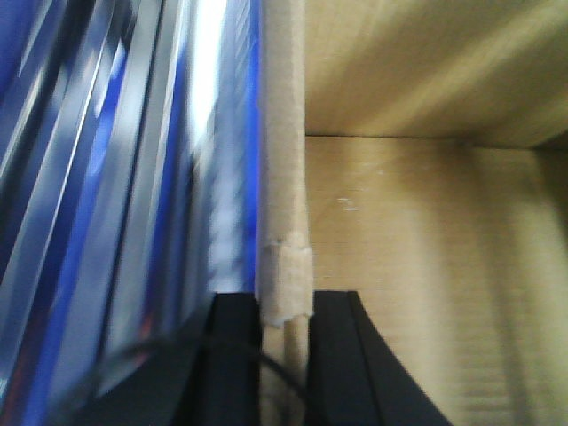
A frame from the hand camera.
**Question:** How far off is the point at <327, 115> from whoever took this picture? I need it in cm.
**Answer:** 31.5

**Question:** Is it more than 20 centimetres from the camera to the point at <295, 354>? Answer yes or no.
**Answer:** no

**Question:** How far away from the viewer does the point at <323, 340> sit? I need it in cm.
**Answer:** 8.3

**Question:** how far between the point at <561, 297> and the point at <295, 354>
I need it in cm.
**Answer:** 30.2

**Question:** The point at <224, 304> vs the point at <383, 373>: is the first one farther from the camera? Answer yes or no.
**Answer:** yes

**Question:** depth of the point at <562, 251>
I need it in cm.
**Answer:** 32.3

